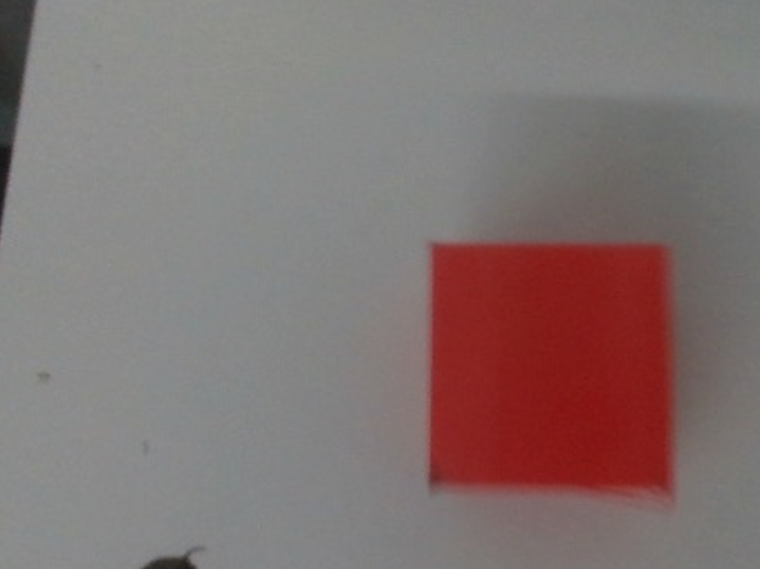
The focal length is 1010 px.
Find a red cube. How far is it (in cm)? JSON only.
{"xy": [552, 357], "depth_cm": 20.6}
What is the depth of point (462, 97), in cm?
26.7
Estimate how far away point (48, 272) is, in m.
0.268
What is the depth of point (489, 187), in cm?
26.4
